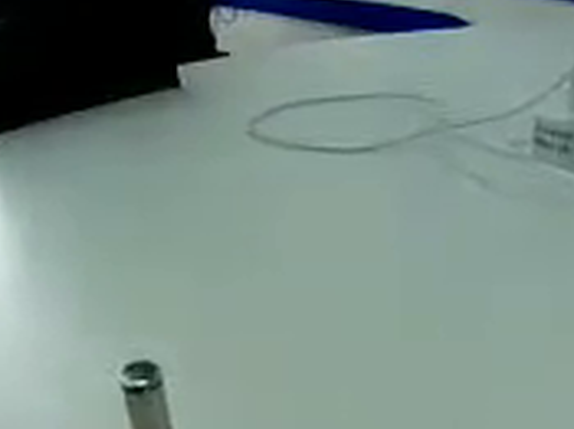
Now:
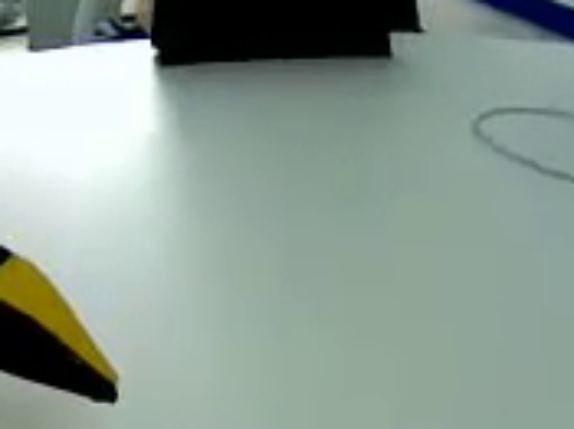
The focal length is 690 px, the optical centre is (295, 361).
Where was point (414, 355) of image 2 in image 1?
[195, 307]
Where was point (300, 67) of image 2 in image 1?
[101, 113]
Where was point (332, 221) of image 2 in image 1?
[128, 228]
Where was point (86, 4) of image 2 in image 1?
out of view
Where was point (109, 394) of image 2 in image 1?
out of view
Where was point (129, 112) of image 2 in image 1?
out of view
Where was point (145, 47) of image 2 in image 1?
out of view
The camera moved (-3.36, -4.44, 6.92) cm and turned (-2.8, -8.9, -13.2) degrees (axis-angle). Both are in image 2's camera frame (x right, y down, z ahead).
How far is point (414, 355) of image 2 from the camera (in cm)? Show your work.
In image 1: (195, 307)
Lens distortion: small
With the camera's turn undone = (195, 307) rotated by (2.8, 8.9, 13.2) degrees = (320, 265)
Shift in x = 320 - 414 = -94 px
Pixels from centre = 320 - 295 = 25 px
Depth = (focal length * move right - pixels from centre * move ahead) / shift = (690 * (-3.36) - 25 * 6.92) / (-94) = (-2318.4 - 173) / (-94) = -2491.4 / (-94) = 26.5 cm
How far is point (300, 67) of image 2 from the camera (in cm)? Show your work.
In image 1: (101, 113)
Lens distortion: too large to triangulate
Depth ~ 58.3 cm
